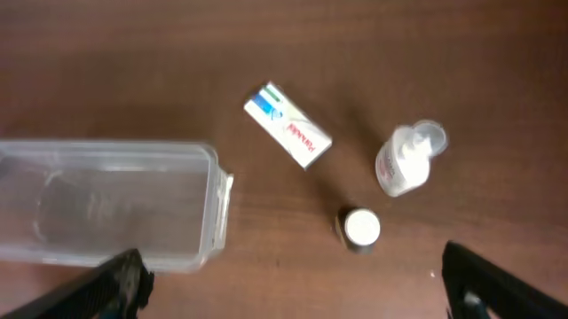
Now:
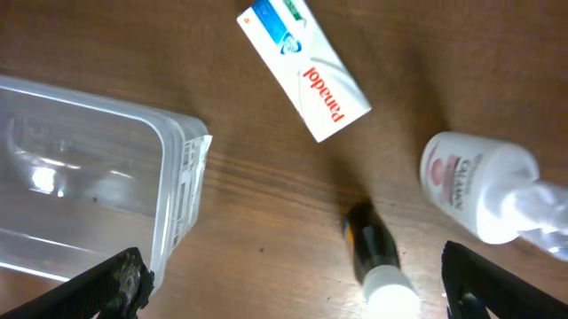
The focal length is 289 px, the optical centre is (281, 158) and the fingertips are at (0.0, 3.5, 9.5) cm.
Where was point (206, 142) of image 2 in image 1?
[229, 180]
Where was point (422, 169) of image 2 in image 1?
[377, 175]
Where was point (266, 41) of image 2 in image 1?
[262, 115]
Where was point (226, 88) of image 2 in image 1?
[240, 150]
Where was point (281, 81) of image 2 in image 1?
[274, 135]
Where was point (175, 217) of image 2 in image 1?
[213, 221]
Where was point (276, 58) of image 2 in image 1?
[269, 122]
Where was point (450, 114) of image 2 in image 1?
[382, 138]
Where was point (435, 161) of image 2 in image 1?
[379, 162]
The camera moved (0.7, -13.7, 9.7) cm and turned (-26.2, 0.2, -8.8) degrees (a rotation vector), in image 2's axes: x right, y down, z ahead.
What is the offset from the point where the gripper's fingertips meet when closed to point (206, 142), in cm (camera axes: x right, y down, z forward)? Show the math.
Match in image 1: (229, 180)
Lens distortion: small
Corrected for the turn = (229, 180) rotated by (26.2, -0.2, 8.8) degrees = (232, 33)
Parallax in y = 33 - 142 = -109 px
Pixels from centre = 33 - 158 = -125 px
Depth = (focal length · move down - pixels from centre · move ahead) / parallax = (289 · (-13.7) - (-125) · 9.7) / (-109) = (-3959.3 - (-1212.5)) / (-109) = -2746.8 / (-109) = 25.2 cm
Right of the camera = (x - centre x) · depth / focal length = (206 - 281) · 25.2 / 289 = -6.5 cm
Down from the camera = (y - centre y) · depth / focal length = (142 - 158) · 25.2 / 289 = -1.4 cm
From the fingertips = (right, down, depth) - fingertips = (-6.5, -1.4, 25.2) - (0.0, 3.5, 9.5) = (-6.5, -4.9, 15.7) cm
Would closing now pinch that exact spot? no
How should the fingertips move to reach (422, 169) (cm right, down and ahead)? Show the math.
Match in image 1: (377, 175)
Lens distortion: small
Corrected for the turn = (377, 175) rotated by (26.2, -0.2, 8.8) degrees = (389, 53)
Parallax in y = 53 - 169 = -116 px
Pixels from centre = 53 - 158 = -105 px
Depth = (focal length · move down - pixels from centre · move ahead) / parallax = (289 · (-13.7) - (-105) · 9.7) / (-116) = (-3959.3 - (-1018.5)) / (-116) = -2940.8 / (-116) = 25.4 cm
Right of the camera = (x - centre x) · depth / focal length = (422 - 281) · 25.4 / 289 = 12.4 cm
Down from the camera = (y - centre y) · depth / focal length = (169 - 158) · 25.4 / 289 = 1.0 cm
From the fingertips = (right, down, depth) - fingertips = (12.4, 1.0, 25.4) - (0.0, 3.5, 9.5) = (12.4, -2.5, 15.9) cm
Would closing now pinch that exact spot? no
